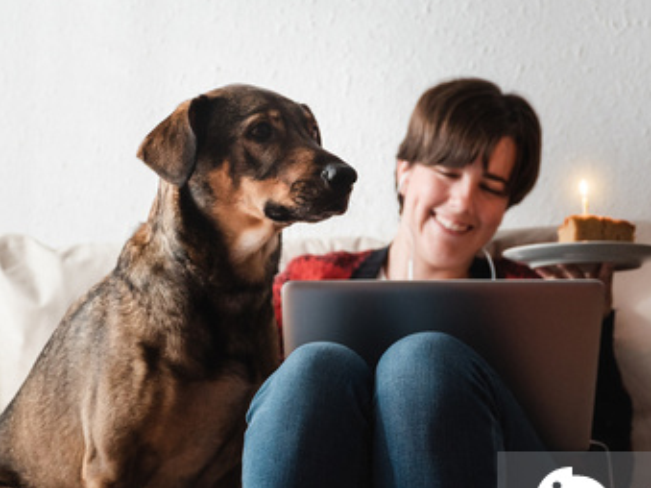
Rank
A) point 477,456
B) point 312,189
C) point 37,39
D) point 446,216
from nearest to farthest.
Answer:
1. point 477,456
2. point 312,189
3. point 446,216
4. point 37,39

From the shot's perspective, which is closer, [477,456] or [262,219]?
[477,456]

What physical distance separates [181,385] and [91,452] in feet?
0.49

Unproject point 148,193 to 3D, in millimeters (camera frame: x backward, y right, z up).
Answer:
(-2135, -368, 106)

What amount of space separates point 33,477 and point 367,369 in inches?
22.3

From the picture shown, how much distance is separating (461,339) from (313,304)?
0.56 feet

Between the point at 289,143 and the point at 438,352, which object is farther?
the point at 289,143

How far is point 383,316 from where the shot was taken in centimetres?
121

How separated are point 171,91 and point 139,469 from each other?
3.39 ft

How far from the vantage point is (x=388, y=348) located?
3.94 ft

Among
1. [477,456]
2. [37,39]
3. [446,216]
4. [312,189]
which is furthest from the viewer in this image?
[37,39]

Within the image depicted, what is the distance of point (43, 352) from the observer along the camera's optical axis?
1.55m

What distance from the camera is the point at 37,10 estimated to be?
6.99ft

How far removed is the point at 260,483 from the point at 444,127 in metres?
0.79

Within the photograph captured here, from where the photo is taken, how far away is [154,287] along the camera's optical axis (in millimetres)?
1359

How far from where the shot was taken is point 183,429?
132 cm

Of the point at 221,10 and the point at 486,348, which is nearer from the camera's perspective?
the point at 486,348

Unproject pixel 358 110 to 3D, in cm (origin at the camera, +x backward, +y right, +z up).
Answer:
(-216, 7, 28)

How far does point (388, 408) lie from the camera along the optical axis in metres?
1.10

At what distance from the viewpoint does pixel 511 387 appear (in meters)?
1.26

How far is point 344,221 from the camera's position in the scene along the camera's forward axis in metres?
2.15

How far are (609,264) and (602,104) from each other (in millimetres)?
729

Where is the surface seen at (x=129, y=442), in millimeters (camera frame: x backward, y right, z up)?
(-1291, -247, -251)
